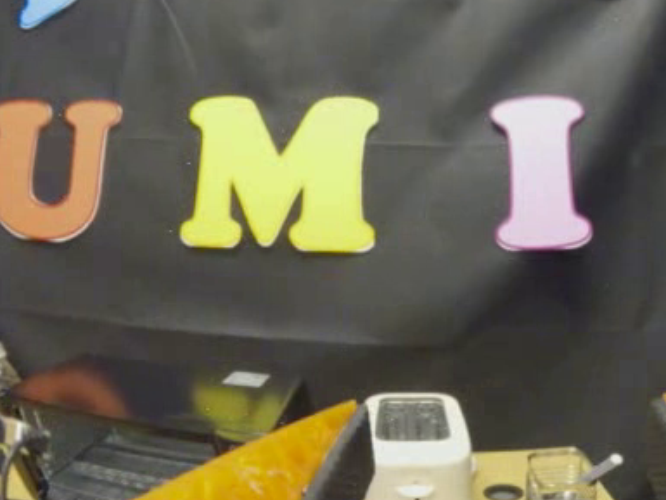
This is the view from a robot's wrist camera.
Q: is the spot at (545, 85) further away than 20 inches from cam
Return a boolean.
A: true
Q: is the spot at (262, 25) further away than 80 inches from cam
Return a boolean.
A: false
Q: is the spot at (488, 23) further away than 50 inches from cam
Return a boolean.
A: false
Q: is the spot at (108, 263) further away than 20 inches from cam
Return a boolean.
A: true
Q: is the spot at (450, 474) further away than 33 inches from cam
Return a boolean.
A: false
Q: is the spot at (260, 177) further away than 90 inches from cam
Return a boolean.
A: false
